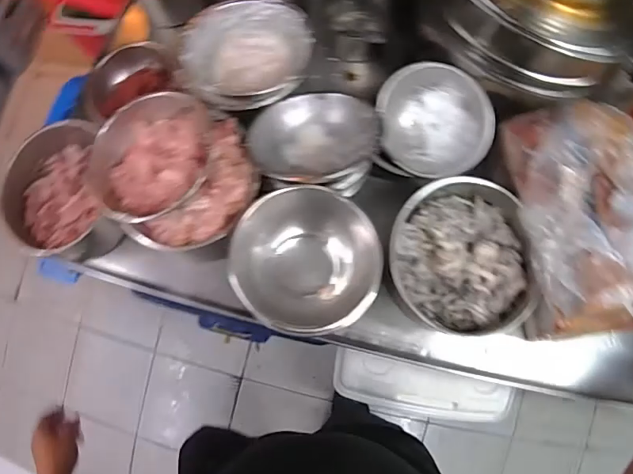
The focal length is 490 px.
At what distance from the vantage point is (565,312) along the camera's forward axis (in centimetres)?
52.0

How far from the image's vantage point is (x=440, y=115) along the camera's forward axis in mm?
683

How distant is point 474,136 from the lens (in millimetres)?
630

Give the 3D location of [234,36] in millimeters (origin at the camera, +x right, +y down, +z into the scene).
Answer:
(-118, -293, 659)

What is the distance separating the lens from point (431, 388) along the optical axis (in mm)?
1107

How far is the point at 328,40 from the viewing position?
0.797 metres

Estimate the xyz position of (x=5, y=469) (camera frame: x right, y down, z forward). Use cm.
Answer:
(-121.5, 89.2, 144.9)

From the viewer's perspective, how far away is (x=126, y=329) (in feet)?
5.150

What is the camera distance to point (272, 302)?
569 millimetres

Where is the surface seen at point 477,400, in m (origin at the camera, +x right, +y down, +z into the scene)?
(0.402, 0.403, 1.117)

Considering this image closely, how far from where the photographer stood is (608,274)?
0.486 meters

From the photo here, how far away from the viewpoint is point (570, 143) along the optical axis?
51.3cm
